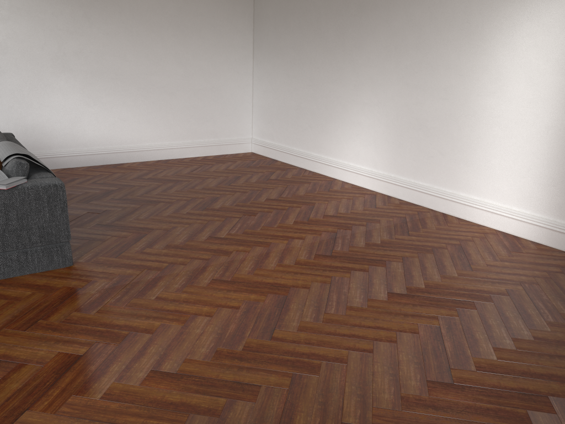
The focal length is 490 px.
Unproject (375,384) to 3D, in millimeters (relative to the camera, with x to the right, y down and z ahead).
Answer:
(462, 804, 2433)

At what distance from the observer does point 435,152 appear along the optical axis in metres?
5.31

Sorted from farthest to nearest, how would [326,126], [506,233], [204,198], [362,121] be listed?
[326,126] > [362,121] > [204,198] > [506,233]

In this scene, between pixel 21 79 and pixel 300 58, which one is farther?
pixel 300 58

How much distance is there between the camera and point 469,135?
494 centimetres

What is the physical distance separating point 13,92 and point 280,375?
5.57 meters

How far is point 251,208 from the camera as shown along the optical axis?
5237 millimetres

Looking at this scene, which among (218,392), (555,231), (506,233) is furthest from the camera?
(506,233)

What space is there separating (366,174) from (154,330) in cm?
401

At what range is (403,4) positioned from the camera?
211 inches

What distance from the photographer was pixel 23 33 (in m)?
6.07

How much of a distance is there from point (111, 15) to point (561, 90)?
18.1ft

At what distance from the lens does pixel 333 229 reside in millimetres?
4654

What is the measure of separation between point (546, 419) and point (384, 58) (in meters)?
4.45

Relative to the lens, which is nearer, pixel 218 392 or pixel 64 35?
pixel 218 392

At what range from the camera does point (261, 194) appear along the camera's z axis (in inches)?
229

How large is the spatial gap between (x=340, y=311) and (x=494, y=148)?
2655 mm

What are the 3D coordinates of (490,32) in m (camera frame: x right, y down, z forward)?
(1.95, -1.79, 4.59)

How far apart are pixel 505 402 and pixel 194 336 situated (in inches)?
64.8

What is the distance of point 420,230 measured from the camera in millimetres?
4724

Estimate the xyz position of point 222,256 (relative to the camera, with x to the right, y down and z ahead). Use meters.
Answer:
(-0.48, 0.27, 3.94)

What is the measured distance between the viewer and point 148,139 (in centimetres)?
735

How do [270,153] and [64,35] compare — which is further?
[270,153]
